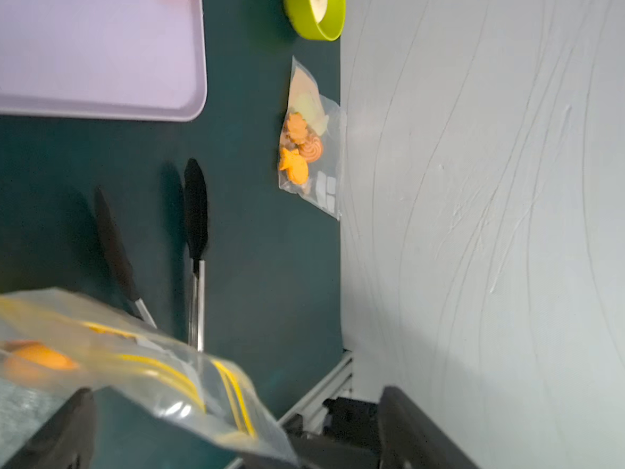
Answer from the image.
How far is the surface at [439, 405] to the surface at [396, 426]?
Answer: 664 millimetres
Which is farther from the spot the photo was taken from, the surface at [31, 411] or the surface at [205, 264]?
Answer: the surface at [205, 264]
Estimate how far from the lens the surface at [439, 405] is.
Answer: 693 millimetres
